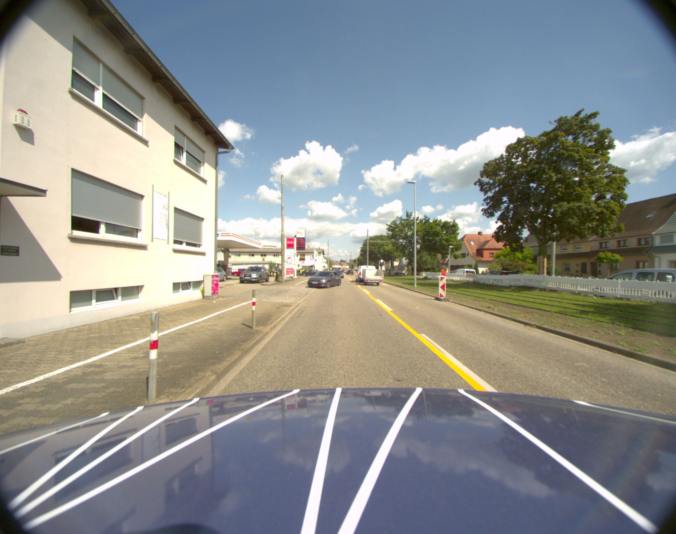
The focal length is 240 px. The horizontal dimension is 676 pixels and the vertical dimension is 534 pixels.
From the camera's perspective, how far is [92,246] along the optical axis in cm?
568

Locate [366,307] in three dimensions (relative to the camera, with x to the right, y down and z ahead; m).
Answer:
(1.12, 1.53, 9.73)

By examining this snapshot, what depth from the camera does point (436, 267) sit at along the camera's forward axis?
198 feet

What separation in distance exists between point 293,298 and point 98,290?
313 inches

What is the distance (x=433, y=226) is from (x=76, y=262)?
119ft

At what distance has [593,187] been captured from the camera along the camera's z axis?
54.3ft

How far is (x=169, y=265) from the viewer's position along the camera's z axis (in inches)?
329

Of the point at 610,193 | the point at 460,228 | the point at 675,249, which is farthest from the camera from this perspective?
the point at 460,228

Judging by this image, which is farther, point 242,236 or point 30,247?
point 242,236

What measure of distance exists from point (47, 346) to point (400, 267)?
60184 mm

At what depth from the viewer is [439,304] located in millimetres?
11281

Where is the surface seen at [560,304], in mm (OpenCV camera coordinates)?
(10439, 1661, 11203)

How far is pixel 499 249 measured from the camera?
50448mm

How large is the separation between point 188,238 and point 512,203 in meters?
24.3

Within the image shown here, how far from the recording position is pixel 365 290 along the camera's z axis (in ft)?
55.7

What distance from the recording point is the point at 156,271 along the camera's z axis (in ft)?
25.5

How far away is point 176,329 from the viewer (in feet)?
20.0

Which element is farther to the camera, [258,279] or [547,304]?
[258,279]

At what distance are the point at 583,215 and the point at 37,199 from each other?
23.2 meters

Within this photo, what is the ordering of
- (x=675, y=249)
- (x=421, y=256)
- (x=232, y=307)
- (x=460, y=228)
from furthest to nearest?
(x=421, y=256) > (x=460, y=228) > (x=675, y=249) > (x=232, y=307)

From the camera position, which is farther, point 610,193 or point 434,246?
point 434,246

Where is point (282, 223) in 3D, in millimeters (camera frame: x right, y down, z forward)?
(-5772, -4669, 24146)

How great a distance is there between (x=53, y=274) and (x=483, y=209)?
27211 millimetres
